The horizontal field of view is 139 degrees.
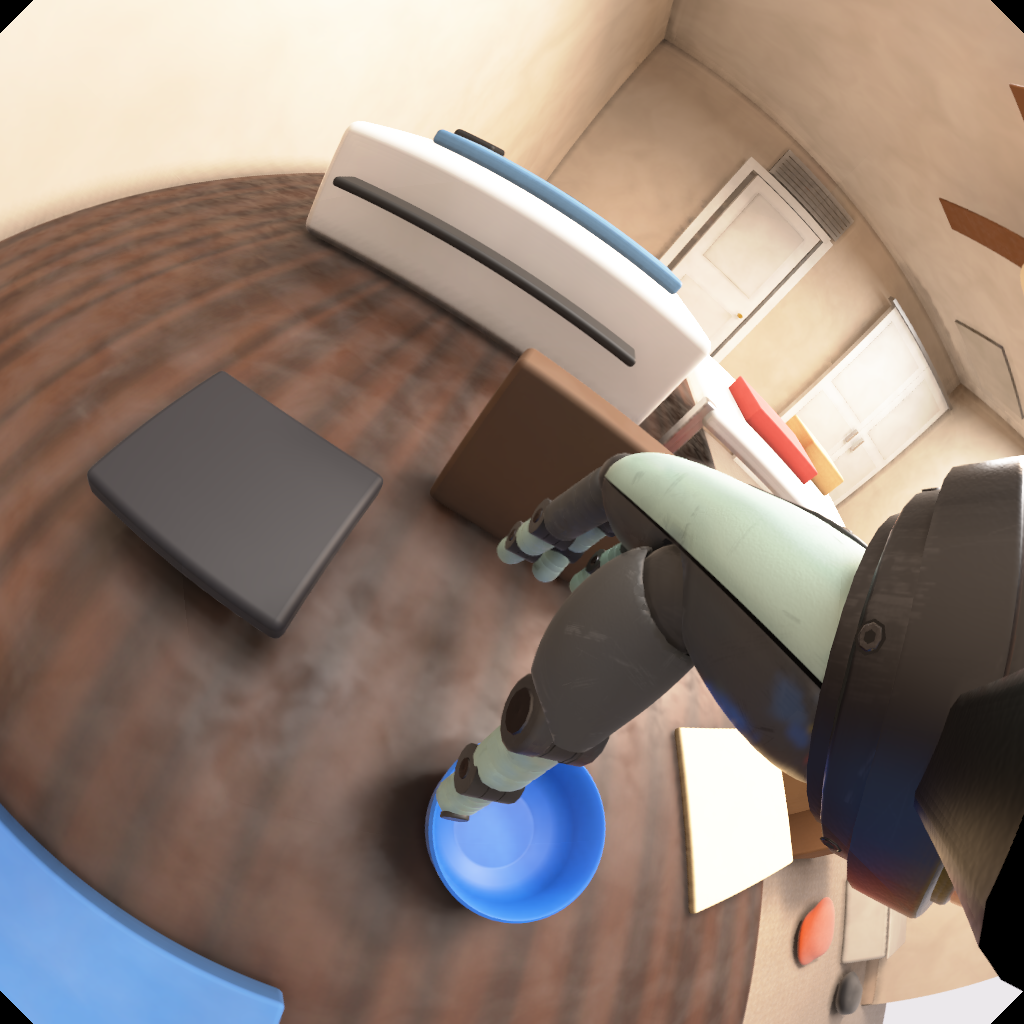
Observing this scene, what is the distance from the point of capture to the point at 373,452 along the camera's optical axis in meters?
0.30

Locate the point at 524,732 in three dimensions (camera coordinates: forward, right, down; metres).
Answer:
(0.088, 0.003, 0.050)

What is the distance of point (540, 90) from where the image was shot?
48.93 inches

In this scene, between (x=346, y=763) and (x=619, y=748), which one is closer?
(x=346, y=763)

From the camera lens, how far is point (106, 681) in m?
0.12

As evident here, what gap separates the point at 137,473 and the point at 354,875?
0.703ft

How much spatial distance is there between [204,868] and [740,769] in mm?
403

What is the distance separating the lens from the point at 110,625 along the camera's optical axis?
0.14m

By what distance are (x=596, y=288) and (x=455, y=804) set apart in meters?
0.50

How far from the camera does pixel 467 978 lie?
0.389 ft

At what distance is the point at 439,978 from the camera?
11.4cm

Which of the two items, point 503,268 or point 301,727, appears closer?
point 301,727

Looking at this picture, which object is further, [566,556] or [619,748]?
[619,748]

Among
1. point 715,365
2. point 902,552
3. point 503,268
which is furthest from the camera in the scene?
point 715,365

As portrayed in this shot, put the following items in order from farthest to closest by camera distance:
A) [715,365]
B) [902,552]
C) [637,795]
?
1. [715,365]
2. [637,795]
3. [902,552]

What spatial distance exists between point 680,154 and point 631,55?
954mm

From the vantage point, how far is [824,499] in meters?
0.72

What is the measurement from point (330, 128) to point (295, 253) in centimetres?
58.2

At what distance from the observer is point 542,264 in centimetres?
43.5

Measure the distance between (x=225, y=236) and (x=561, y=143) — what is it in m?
3.04

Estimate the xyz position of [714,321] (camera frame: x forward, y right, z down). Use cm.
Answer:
(303.7, 171.0, -160.9)

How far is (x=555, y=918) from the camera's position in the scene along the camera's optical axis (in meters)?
0.16

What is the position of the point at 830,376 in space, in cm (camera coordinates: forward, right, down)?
(297.5, 293.0, -124.7)
